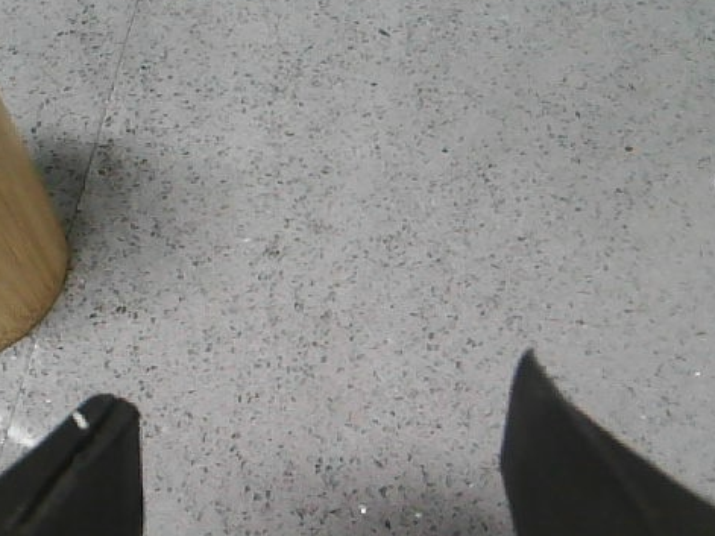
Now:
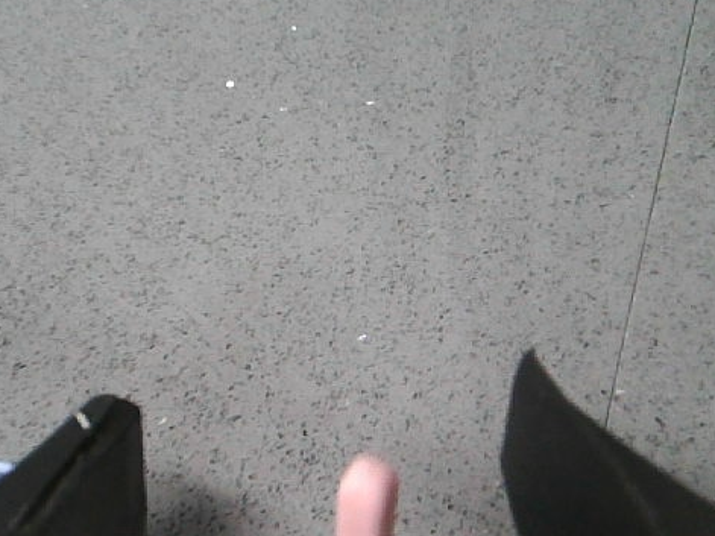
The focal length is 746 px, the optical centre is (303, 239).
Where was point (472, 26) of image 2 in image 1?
out of view
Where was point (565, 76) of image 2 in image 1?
out of view
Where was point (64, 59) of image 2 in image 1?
out of view
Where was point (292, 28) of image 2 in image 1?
out of view
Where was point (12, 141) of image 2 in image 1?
out of view
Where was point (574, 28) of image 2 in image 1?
out of view
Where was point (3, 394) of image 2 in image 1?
out of view
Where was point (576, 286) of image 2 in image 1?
out of view
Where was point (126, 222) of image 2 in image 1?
out of view
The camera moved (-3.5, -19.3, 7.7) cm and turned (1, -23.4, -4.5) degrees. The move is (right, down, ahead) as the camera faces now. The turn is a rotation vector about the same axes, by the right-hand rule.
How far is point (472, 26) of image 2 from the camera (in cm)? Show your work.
Match in image 1: out of view, so can't triangulate
Estimated depth ≈ 43.9 cm
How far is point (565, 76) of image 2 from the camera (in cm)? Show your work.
Match in image 1: out of view, so can't triangulate
Estimated depth ≈ 40.1 cm
